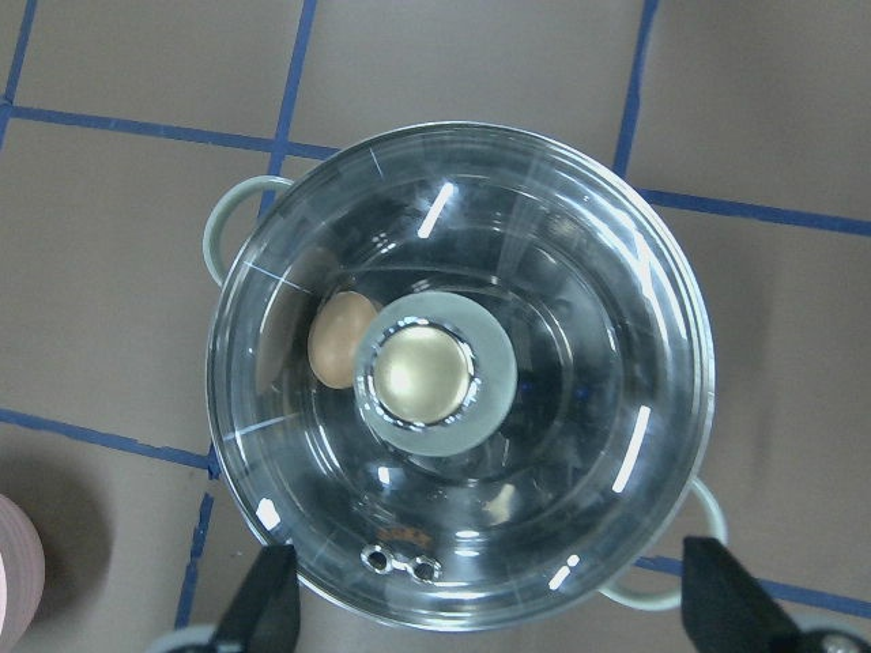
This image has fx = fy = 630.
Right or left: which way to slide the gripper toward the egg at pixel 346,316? left
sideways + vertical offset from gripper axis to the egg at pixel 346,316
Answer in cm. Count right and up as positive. -6.7, 4.0
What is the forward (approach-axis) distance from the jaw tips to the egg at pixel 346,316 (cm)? 21.9
